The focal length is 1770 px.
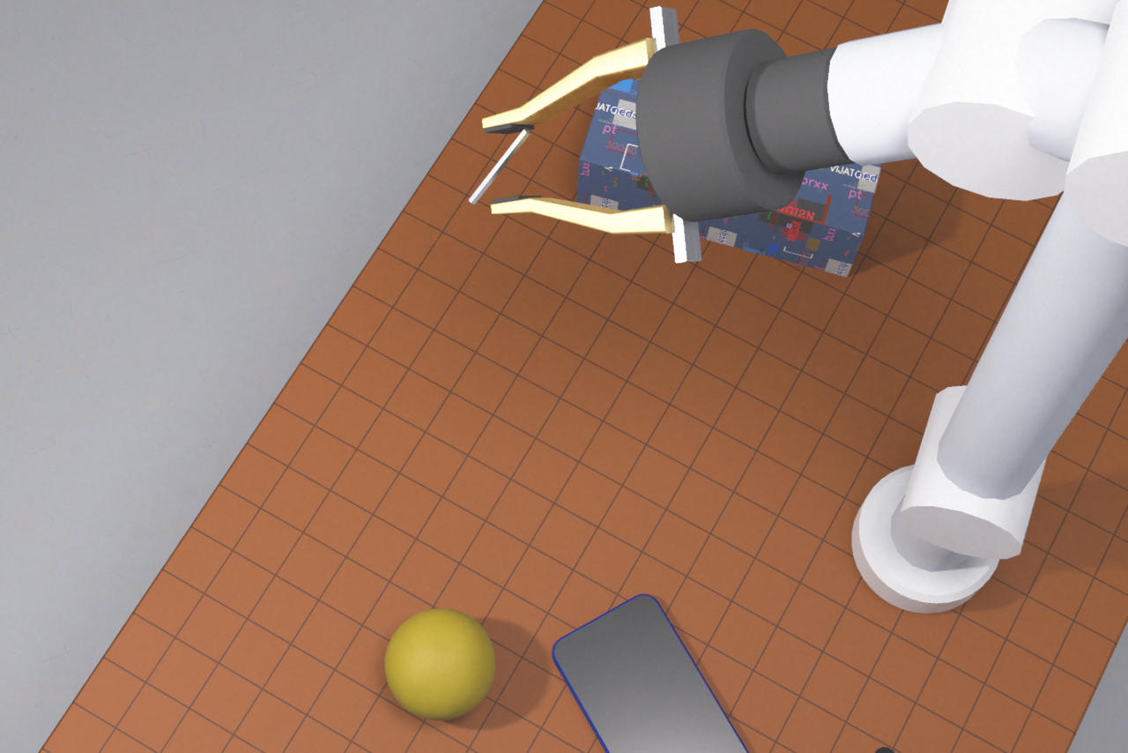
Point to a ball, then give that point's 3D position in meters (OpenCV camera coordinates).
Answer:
(440, 664), at (-0.072, 0.168, 1.033)

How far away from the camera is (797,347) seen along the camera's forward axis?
1.180 metres

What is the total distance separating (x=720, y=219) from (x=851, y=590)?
257 millimetres

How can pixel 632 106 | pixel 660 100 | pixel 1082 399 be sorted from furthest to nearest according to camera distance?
pixel 632 106 > pixel 1082 399 > pixel 660 100

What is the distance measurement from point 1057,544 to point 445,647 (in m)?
0.402

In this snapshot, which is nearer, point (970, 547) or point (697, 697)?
point (970, 547)

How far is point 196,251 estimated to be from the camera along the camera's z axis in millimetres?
1864

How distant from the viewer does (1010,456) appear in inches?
34.88

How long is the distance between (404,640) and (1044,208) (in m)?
0.534

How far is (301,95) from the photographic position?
1933mm

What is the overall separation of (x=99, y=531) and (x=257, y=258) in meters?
0.328

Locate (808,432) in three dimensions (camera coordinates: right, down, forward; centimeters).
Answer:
(16.0, 3.7, 115.9)

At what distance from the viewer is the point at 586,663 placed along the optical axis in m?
1.094

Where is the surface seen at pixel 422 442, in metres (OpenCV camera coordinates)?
(-0.092, 0.043, 1.151)

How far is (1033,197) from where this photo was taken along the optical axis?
2.339 feet

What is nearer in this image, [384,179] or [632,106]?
[632,106]

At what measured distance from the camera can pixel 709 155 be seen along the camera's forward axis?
29.42 inches

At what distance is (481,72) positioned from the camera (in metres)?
1.947
